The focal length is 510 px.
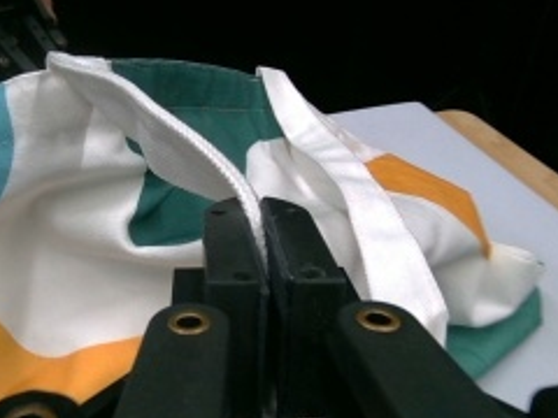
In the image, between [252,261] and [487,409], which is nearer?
[487,409]

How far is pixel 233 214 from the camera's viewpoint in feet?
0.340

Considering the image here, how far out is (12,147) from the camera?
0.534ft

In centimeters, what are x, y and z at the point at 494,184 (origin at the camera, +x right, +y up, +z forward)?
(20.0, 2.3, 50.9)

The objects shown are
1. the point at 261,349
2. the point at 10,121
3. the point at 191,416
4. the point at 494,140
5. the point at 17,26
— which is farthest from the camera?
the point at 494,140

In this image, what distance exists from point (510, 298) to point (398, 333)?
0.301 m

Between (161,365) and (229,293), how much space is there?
20 millimetres

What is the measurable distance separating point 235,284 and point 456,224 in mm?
256

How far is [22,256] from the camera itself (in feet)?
0.573

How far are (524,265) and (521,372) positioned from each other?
73 millimetres

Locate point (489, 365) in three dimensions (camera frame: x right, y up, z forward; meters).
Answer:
(0.131, -0.099, 0.340)

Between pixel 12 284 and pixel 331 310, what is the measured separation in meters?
0.143

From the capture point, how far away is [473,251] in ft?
1.043

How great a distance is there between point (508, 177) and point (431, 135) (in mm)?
87

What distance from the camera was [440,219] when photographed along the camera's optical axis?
304mm

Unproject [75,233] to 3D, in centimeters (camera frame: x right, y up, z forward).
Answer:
(-7.3, -0.9, 17.5)

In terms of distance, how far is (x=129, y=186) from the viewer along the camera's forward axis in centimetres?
17.6

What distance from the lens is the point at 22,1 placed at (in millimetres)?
334

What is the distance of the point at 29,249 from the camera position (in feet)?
0.575

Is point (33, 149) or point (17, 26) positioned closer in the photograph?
point (33, 149)

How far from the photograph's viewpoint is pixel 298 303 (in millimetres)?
77

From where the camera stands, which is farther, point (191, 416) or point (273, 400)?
point (273, 400)

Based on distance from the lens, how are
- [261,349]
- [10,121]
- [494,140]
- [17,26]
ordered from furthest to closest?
[494,140] > [17,26] > [10,121] > [261,349]
